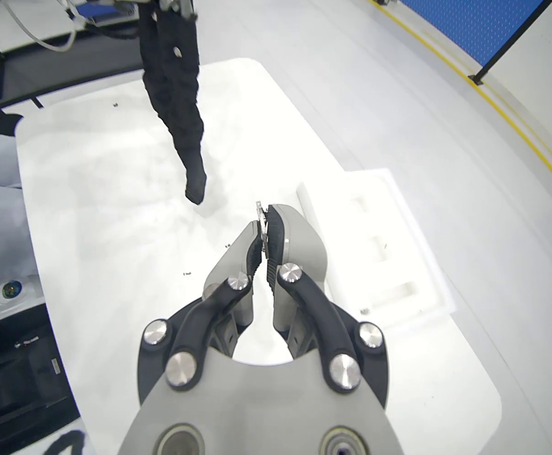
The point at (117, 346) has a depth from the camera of 305 mm.
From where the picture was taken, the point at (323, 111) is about 1445 mm away.
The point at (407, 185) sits 1328 mm from the camera.
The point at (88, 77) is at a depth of 708 mm.
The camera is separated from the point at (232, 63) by 563 mm.
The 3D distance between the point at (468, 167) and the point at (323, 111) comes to 1117 mm.
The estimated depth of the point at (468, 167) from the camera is 1493 mm.
